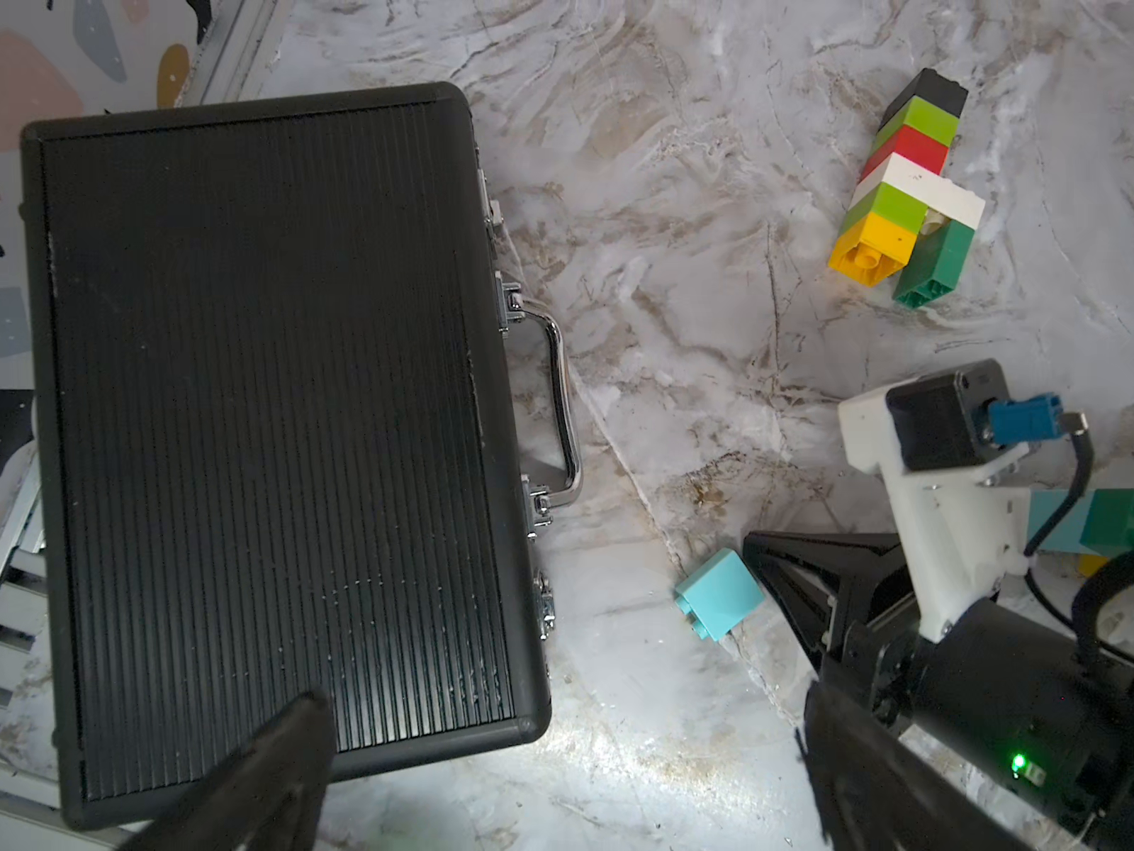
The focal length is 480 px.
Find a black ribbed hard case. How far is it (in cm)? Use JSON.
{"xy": [264, 412], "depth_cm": 21.2}
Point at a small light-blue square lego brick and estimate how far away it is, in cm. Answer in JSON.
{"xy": [720, 593], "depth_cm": 27.1}
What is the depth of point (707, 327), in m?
0.30
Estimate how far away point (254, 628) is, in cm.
20.3
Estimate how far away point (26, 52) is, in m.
0.25
